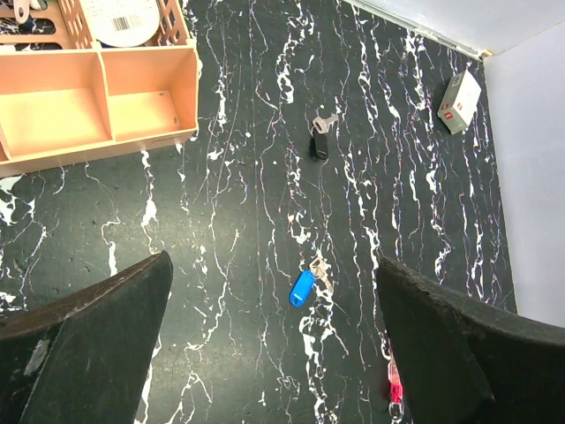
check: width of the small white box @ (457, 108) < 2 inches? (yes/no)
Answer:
no
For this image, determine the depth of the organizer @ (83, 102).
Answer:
31.4 centimetres
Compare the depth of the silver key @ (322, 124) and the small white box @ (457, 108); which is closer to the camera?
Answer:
the silver key
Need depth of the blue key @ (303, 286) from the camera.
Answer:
43.7 centimetres
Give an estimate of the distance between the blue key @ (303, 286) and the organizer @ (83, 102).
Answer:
31.2 centimetres
